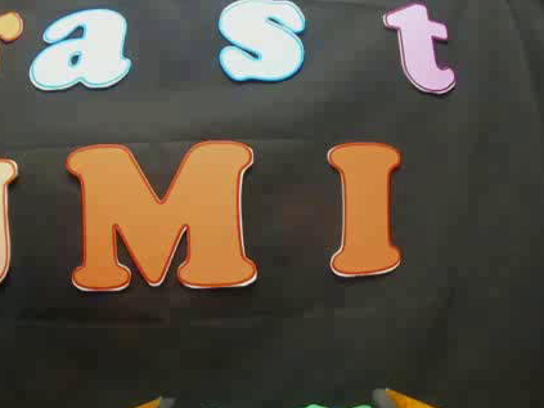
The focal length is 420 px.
Q1. What depth would a depth sensor at the camera report for the point at (516, 398)? Give it in millimeters.
A1. 933 millimeters

Q2. How far into the scene is the point at (81, 98), counting from the camera? Give it in millimeters.
A2. 832 millimeters

Q3. Distance of the point at (272, 268) relative to the point at (272, 31)? Give it in millimeters.
A3. 638 millimeters

Q4. What's the straight distance from the point at (481, 3) over to the point at (318, 312)? Give it in millimeters.
A4. 1179 millimeters

Q5. Find which of the point at (318, 312) and the point at (481, 3) lies farther from the camera.
A5. the point at (481, 3)

Q6. The point at (272, 31) is how far from the camera? Give it in millimeters.
A6. 925 millimeters

Q7. Say the depth of the point at (272, 268). Give it in millimeters.
A7. 871 millimeters

Q8. What distance is the point at (462, 192) from the camera at? Give it in millimeters.
A8. 967 millimeters

